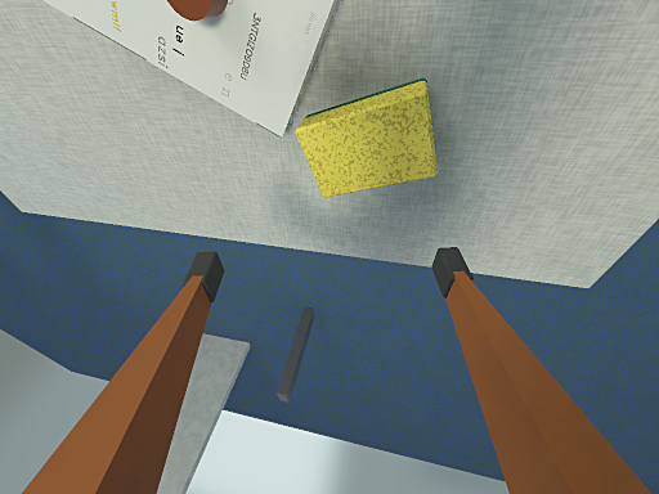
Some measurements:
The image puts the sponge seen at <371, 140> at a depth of 20 cm.
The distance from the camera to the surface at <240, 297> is 173 cm.
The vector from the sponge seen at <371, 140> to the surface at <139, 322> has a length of 282 cm.
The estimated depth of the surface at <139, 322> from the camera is 238 cm.
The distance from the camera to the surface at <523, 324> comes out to 132 cm.
